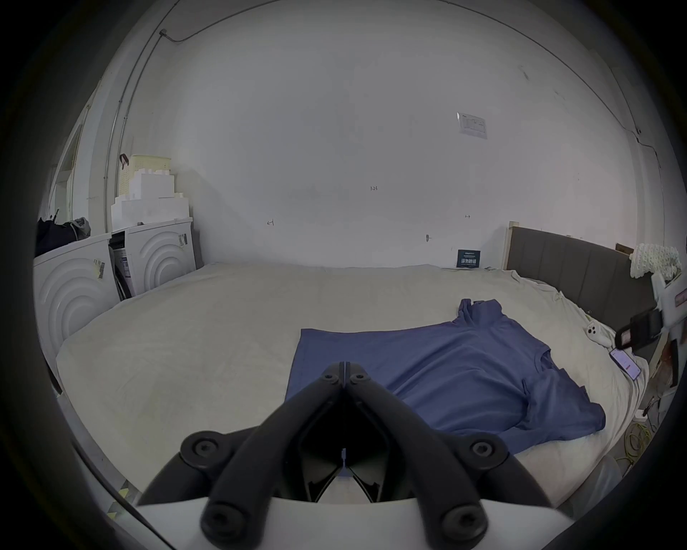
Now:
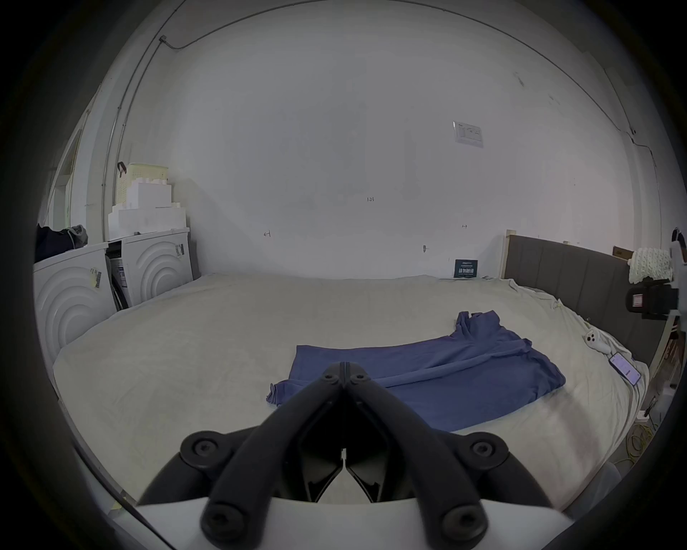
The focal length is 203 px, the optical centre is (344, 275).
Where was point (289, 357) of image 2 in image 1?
[293, 341]
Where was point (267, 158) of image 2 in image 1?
[270, 148]
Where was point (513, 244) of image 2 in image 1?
[516, 235]
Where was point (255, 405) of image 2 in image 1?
[260, 388]
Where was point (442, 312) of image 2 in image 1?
[445, 299]
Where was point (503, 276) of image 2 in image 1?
[506, 267]
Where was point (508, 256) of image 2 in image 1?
[510, 247]
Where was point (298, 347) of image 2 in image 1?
[303, 331]
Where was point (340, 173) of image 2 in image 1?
[343, 162]
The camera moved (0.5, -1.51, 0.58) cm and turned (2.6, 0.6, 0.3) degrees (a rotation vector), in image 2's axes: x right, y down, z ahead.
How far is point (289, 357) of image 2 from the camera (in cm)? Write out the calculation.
Match in image 1: (293, 341)
Lens distortion: small
With the camera's turn undone = (293, 341) rotated by (-2.6, -0.6, -0.3) degrees = (290, 352)
Shift in y = 352 − 357 = -5 px, too small to triangulate
Depth ≈ 45.3 cm
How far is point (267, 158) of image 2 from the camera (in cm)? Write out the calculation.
Match in image 1: (270, 148)
Lens distortion: too large to triangulate
Depth ≈ 108.6 cm
